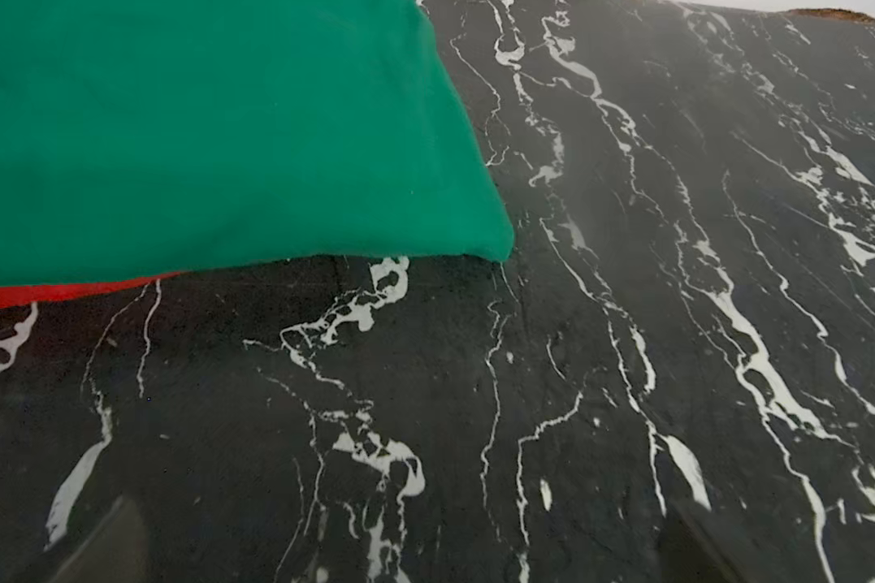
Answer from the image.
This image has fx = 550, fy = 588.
Prompt: How far in front of the end effector tip, along its axis, is the green cloth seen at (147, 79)? No need to be exact. Use a full sentence.
Response: In the pointing direction, the distance still to close between the jaws and the green cloth is 123 mm.

Prompt: In the wrist cam view, is the green cloth up or down from where the gripper points, and by how much? No need to be exact. Use a full sentence.
Response: According to the wrist camera, the green cloth sits relative to the claw's center line at 45 mm up.

Prompt: Could you work out how far sideways the hand has to go to line up with the green cloth? No need to be exact. Use a full sentence.
Response: The lateral move that lines the hand up with the green cloth is 87 mm left.

